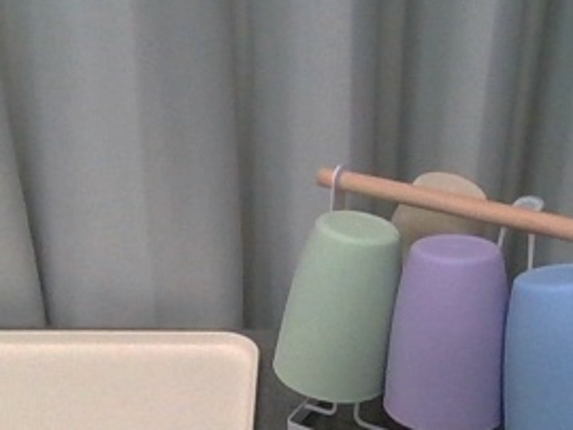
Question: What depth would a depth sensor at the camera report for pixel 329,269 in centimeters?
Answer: 52.2

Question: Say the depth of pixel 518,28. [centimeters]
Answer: 65.7

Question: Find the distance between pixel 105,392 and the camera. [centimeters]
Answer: 64.2

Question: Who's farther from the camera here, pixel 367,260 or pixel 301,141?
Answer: pixel 301,141

